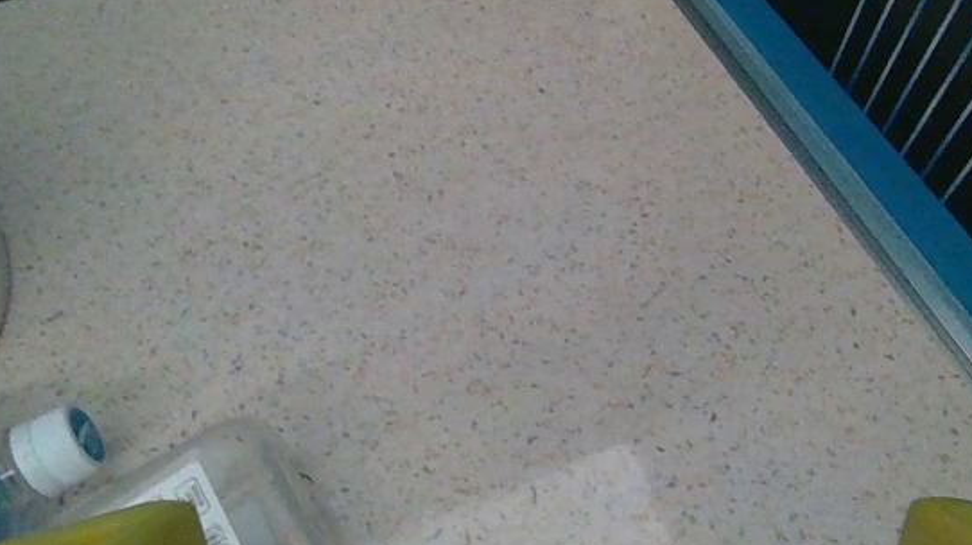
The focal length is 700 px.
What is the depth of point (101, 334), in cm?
34.1
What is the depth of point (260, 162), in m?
0.399
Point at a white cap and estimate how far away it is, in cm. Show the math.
Location: (56, 447)
Endpoints: (41, 417), (75, 484)
Apparent size = sqrt((75 - 41)^2 + (484 - 417)^2) = 75 px
True size: about 2.9 cm
Distance = focal length * true size / apparent size = 700 * 2.9 / 75 = 27.1 cm
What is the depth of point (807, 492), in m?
0.293
